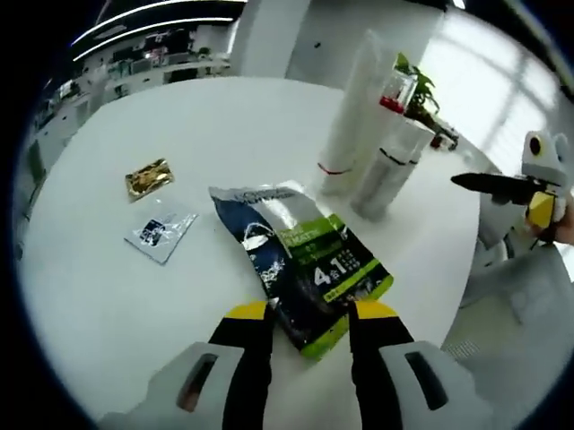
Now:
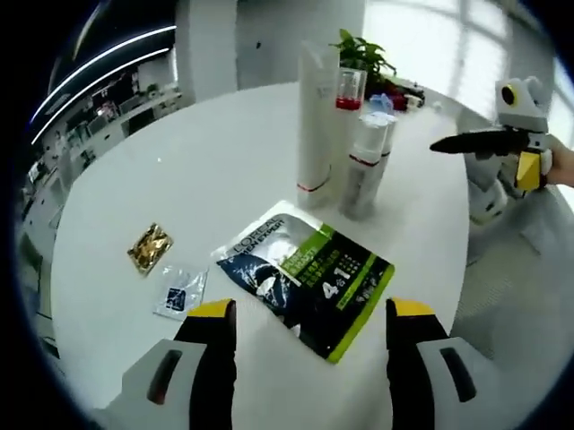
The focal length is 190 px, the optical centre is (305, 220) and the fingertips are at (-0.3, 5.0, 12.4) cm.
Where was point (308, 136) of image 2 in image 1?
[346, 119]
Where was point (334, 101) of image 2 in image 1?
[379, 97]
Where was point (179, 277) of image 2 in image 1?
[165, 212]
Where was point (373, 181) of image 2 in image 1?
[394, 183]
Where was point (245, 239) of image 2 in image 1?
[249, 193]
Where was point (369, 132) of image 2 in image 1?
[405, 131]
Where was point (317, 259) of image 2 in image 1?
[317, 242]
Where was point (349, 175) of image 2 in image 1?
[373, 169]
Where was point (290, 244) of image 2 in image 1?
[292, 217]
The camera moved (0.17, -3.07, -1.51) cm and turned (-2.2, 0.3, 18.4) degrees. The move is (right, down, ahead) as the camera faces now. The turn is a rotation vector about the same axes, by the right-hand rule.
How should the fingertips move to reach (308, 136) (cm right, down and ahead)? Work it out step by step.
In image 1: (346, 119)
Lens distortion: too large to triangulate
Estimated depth ≈ 16.5 cm
Right of the camera ≈ 0.3 cm
Down from the camera ≈ -7.8 cm
From the fingertips = (right, down, depth) − fingertips = (0.3, -7.8, 16.5) − (-0.3, 5.0, 12.4) = (0.6, -12.8, 4.1) cm
Is that point where the fingertips would close? no
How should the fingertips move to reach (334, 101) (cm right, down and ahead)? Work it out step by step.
In image 1: (379, 97)
Lens distortion: too large to triangulate
Estimated depth ≈ 15.5 cm
Right of the camera ≈ 2.8 cm
Down from the camera ≈ -11.4 cm
From the fingertips = (right, down, depth) − fingertips = (2.8, -11.4, 15.5) − (-0.3, 5.0, 12.4) = (3.1, -16.4, 3.1) cm
Is that point where the fingertips would close? no
